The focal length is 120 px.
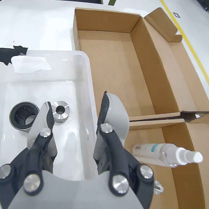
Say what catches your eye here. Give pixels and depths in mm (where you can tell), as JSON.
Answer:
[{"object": "black ring", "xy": [22, 116]}, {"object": "white label", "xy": [30, 65], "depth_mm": 217}, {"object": "clear bin", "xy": [9, 87]}, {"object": "silver bushing", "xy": [60, 112], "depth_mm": 234}]

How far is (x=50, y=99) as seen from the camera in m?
0.27

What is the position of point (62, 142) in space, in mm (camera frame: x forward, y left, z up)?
(254, 94, -86)

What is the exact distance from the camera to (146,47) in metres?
0.37

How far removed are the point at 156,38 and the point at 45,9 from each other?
0.38 m

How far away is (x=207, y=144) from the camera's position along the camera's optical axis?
346 millimetres

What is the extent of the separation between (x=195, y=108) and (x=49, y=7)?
609 mm

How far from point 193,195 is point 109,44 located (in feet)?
1.47

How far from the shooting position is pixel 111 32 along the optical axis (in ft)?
1.33

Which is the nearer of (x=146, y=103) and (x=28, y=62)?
(x=28, y=62)

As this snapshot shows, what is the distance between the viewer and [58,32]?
34.2 cm

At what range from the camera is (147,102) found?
358 millimetres

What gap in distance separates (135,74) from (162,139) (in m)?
0.20

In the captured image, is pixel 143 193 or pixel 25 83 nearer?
pixel 143 193

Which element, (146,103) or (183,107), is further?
(146,103)

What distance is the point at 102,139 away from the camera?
8.7 centimetres

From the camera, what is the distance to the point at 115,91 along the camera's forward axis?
0.34 metres

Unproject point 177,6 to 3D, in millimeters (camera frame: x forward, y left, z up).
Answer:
(2114, -1284, 1698)
